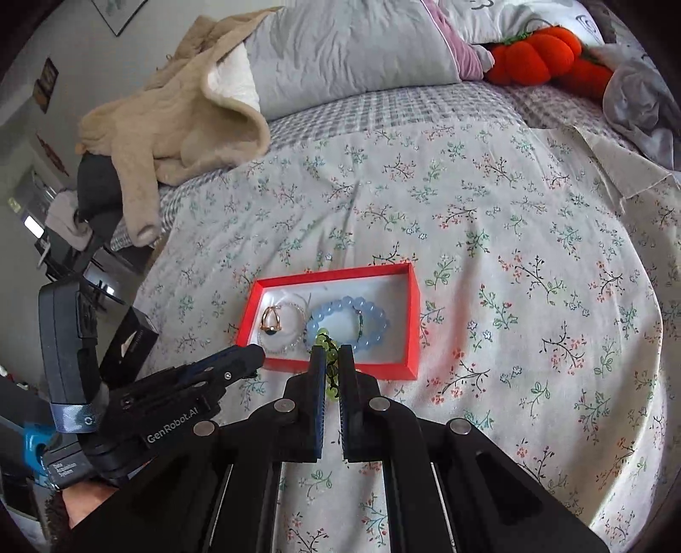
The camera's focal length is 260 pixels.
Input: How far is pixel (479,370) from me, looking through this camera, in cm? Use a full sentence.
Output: The camera sees pixel (479,370) at a depth of 20.5 centimeters.
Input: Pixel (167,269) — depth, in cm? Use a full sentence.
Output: From where the picture was taken, pixel (167,269) is about 52.6 centimeters away.
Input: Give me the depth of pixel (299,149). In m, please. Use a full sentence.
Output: Looking through the camera, pixel (299,149) is about 0.478 meters away.
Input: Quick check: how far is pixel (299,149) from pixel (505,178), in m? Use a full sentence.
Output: The estimated distance from pixel (505,178) to pixel (299,149) is 0.389 meters.
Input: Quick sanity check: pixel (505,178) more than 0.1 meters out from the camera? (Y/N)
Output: Y
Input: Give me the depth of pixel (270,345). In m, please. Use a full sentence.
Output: The depth of pixel (270,345) is 0.272 meters.
